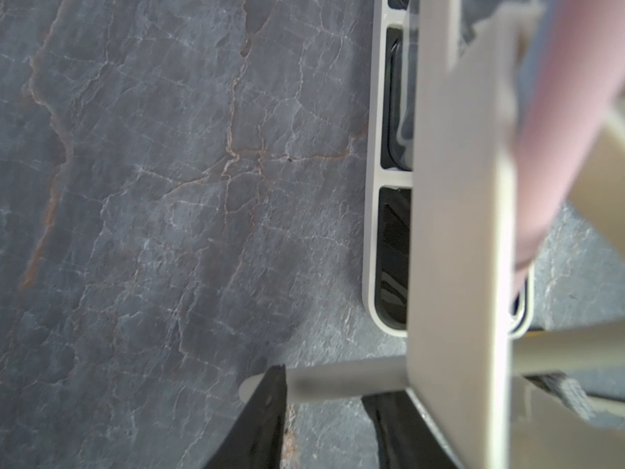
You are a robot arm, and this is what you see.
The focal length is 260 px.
| camera-to-spot at 204,388 distance (m) | 0.148 |
| depth of the spot at 222,219 (m) | 0.150 |
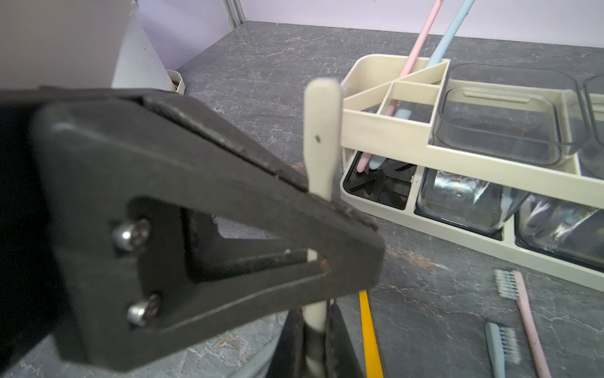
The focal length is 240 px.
| camera-to-holder at 384,124 distance (m) | 0.160 |
| depth of the cream toothbrush at 321,124 (m) | 0.058 |
